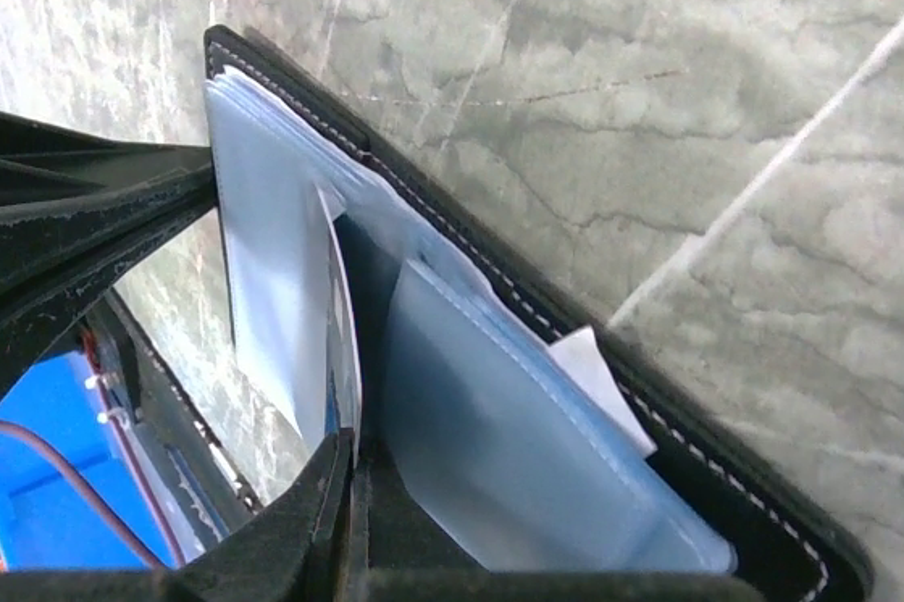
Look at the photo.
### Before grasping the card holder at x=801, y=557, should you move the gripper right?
yep

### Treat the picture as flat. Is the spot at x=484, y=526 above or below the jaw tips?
below

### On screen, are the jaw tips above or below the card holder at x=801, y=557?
above

